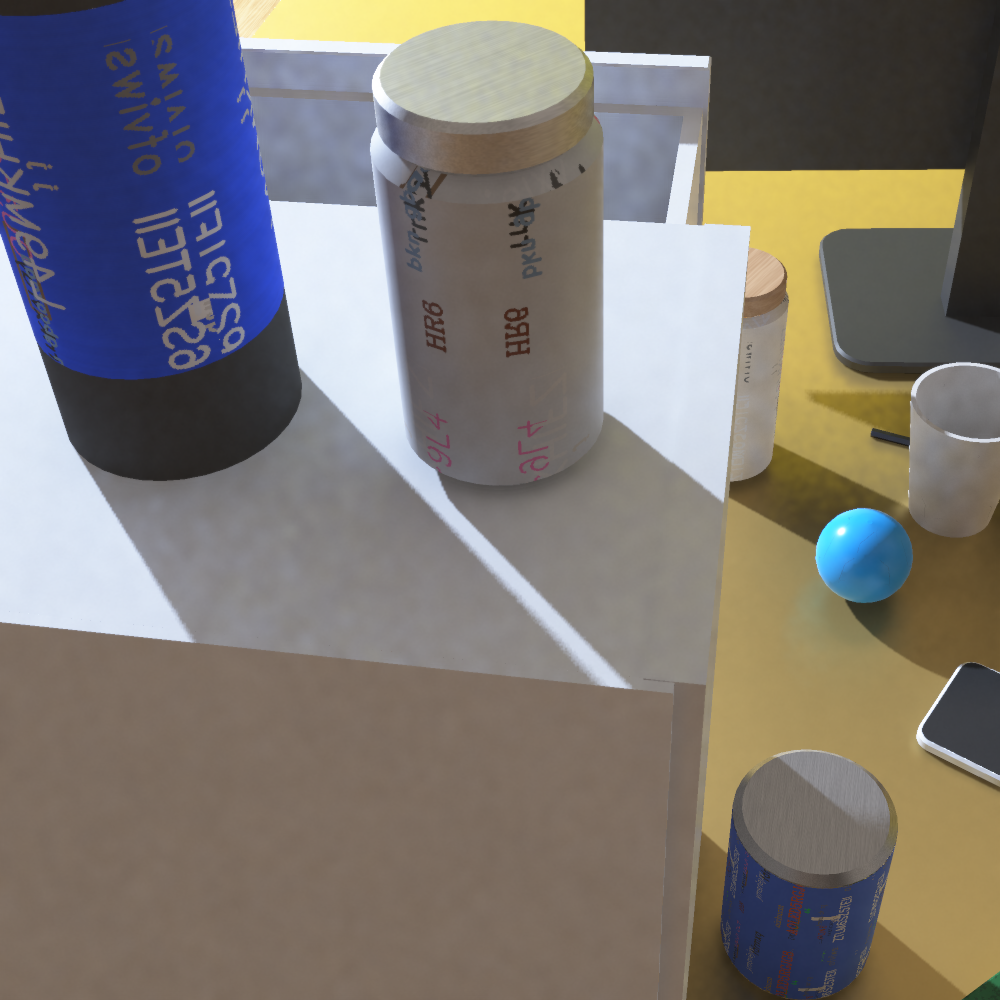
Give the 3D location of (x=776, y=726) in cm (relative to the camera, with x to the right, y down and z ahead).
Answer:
(15.7, 12.8, 85.1)

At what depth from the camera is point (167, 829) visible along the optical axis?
1.575 ft

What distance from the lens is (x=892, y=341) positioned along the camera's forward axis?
1.076m

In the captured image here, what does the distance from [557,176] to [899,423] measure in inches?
27.67

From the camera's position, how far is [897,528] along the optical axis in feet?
2.908

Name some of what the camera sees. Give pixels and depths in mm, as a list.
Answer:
- can (806,872): 658 mm
- cup (949,461): 898 mm

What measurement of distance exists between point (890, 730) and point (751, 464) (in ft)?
0.693

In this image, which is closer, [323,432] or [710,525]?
[710,525]

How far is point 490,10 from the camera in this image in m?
1.494

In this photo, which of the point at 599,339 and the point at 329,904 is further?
the point at 329,904

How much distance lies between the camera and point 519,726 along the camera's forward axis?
0.410 meters

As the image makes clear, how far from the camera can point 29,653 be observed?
0.426 m

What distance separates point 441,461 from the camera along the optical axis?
1.444ft

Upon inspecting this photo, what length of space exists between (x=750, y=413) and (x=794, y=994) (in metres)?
0.368

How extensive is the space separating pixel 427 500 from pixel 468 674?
67mm

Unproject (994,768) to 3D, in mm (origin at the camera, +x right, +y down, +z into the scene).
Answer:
(268, 145, 814)

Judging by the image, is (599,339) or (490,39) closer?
(490,39)

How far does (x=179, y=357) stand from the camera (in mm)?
425
